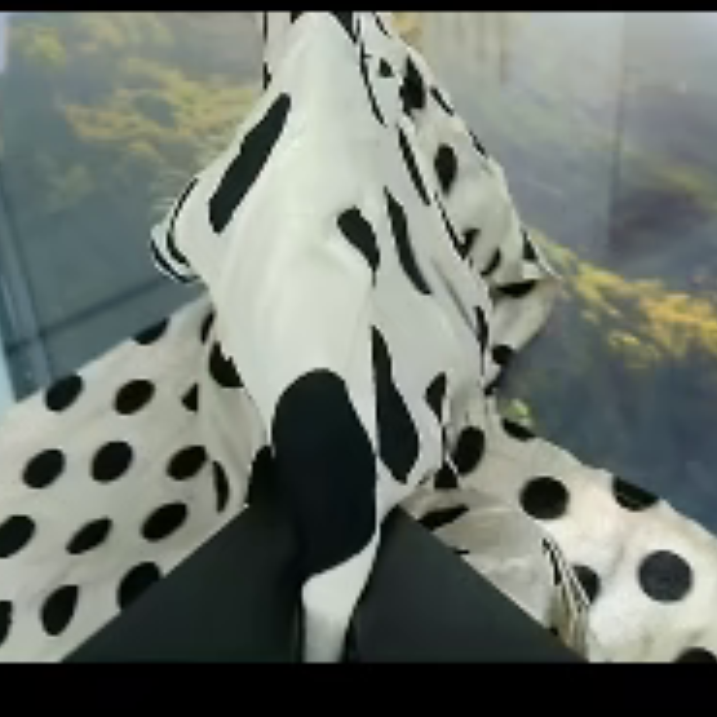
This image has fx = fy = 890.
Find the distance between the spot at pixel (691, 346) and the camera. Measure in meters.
0.541 meters
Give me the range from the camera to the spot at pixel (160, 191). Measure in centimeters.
70.7 centimeters
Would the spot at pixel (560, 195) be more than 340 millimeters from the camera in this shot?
yes
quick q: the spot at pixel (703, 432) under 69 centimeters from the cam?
yes
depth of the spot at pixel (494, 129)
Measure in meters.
0.685 meters
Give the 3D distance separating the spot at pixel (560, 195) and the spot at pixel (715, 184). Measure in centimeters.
10.0 centimeters
